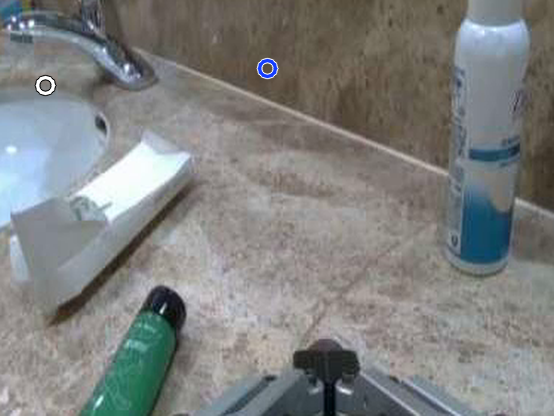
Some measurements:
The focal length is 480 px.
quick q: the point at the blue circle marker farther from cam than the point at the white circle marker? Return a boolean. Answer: False
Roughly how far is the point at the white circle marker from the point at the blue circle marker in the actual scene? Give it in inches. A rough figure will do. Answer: 16 inches.
